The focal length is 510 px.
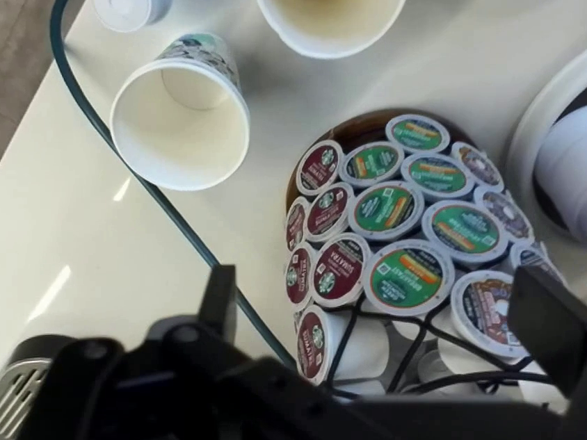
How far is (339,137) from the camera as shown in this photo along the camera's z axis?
1.462 feet

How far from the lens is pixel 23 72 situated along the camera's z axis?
1.273 meters

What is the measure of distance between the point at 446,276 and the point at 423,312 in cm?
2.5

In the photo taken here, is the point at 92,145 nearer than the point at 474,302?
No

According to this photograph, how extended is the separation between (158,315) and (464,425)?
1.806 feet

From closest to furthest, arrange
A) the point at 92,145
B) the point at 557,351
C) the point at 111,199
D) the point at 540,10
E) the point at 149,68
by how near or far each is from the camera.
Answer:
the point at 557,351 → the point at 149,68 → the point at 540,10 → the point at 92,145 → the point at 111,199

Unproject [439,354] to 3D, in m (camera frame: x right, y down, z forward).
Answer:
(0.079, 0.073, 0.277)

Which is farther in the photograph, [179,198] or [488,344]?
[179,198]

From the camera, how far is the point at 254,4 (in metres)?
0.399

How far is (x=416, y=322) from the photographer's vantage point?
0.906 feet

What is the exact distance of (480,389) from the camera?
0.258m

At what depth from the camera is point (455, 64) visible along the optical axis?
0.437m

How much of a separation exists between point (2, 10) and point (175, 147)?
1.107 metres

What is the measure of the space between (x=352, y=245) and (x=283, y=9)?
0.507 ft

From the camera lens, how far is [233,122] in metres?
0.363

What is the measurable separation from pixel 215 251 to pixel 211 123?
0.186 meters

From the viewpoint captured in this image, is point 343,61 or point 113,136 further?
point 343,61

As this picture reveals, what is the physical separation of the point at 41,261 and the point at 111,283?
0.252 ft

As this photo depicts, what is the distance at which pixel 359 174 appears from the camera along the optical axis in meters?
0.392

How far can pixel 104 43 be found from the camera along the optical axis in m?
0.411

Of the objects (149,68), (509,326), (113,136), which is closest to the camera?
(509,326)

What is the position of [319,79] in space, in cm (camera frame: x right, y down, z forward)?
(2.2, -12.0, 43.9)

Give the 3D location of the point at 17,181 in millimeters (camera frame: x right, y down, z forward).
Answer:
(-267, -37, 485)
